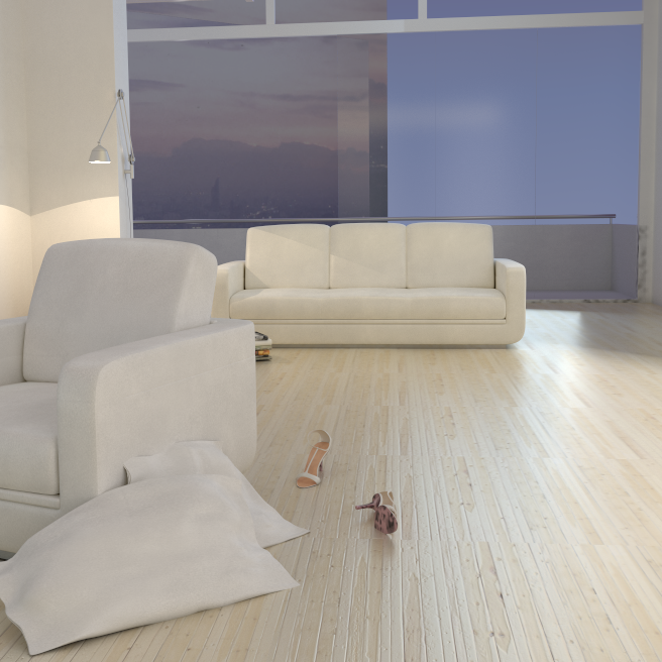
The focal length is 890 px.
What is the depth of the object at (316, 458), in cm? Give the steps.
Edge pixels: (322, 430), (306, 487)
Physical span ≈ 21.3 cm
Span in pixels = sqrt((322 - 306)^2 + (487 - 430)^2) = 59 px
Distance = focal length * physical span / span in pixels = 890 * 21.3 / 59 = 321.3 cm
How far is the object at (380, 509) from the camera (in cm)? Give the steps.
Edge pixels: (354, 508), (393, 508)
Physical span ≈ 11.9 cm
Span in pixels = 393 - 354 = 39 px
Distance = focal length * physical span / span in pixels = 890 * 11.9 / 39 = 271.6 cm
